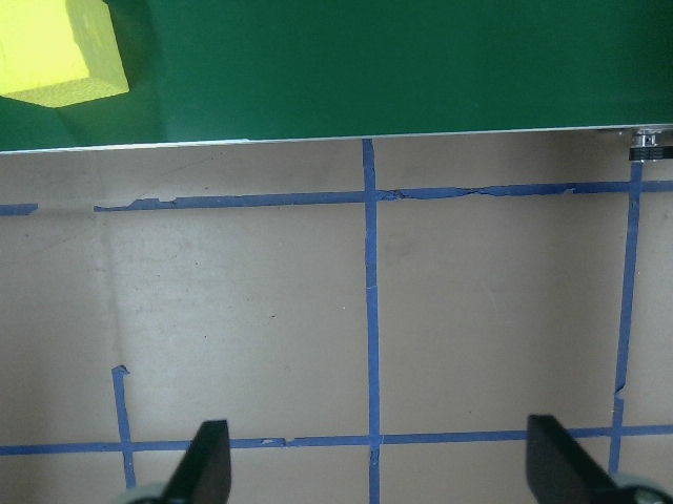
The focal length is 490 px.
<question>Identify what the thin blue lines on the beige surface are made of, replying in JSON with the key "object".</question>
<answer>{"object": "tape"}</answer>
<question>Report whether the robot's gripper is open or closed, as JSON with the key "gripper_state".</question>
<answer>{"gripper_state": "open"}</answer>
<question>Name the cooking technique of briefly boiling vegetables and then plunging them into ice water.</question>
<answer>Blanching</answer>
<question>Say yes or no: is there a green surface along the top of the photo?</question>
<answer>Yes, there is.</answer>
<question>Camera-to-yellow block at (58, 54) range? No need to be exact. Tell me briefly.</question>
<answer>About 313 mm.</answer>
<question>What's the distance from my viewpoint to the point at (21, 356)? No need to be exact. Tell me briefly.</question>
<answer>471 mm.</answer>
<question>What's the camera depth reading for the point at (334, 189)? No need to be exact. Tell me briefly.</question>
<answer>It's 441 mm away.</answer>
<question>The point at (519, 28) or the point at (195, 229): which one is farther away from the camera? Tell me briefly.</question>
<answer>That would be the point at (195, 229).</answer>
